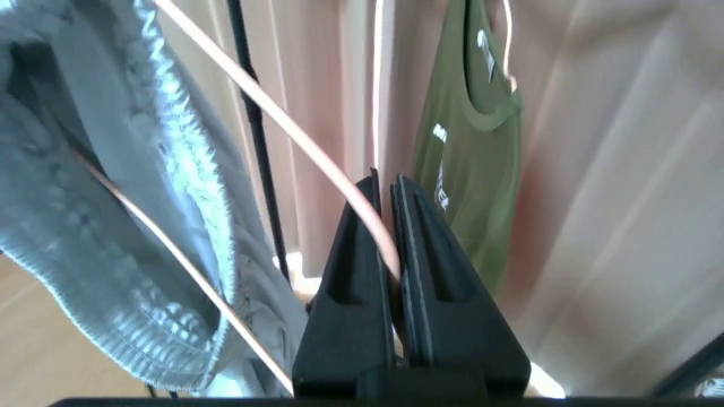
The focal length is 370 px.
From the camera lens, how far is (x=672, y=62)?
0.417m

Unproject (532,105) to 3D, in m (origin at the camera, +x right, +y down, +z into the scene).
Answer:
(0.248, -0.139, 0.521)

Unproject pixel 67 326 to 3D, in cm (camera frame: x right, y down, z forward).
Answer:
(-92.7, 39.3, 115.8)

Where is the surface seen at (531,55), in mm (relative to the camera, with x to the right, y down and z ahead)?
(225, -191, 474)

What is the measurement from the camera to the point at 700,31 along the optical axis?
389 mm

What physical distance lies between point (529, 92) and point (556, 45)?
69 mm

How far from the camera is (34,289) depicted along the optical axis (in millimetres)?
1252

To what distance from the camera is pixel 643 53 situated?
42.3 centimetres

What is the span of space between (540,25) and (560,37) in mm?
29

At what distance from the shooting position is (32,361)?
107.6 cm

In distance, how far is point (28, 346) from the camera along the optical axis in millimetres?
1110

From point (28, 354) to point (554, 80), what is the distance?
152.2 centimetres

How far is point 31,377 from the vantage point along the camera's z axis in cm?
104.4

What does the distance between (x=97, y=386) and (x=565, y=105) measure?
1.313 metres

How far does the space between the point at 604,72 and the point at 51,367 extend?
149.4cm

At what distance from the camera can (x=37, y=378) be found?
1.040m

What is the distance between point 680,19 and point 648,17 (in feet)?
0.095

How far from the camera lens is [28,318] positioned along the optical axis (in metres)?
1.175
